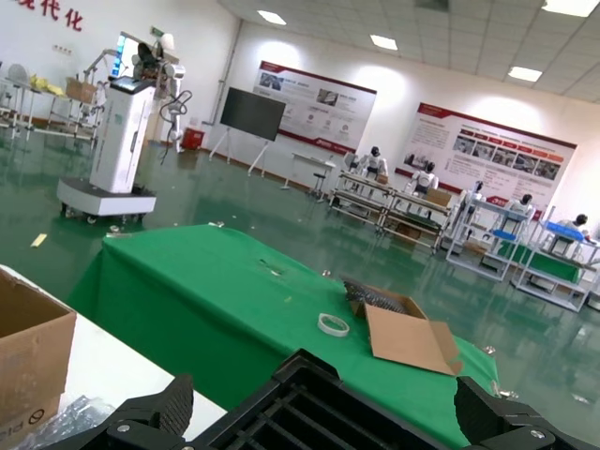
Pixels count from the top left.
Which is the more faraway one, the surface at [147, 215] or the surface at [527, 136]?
The surface at [527, 136]
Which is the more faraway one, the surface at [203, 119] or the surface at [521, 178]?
The surface at [203, 119]
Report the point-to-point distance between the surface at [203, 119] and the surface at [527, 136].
6.56 m
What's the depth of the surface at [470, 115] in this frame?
6.77 m
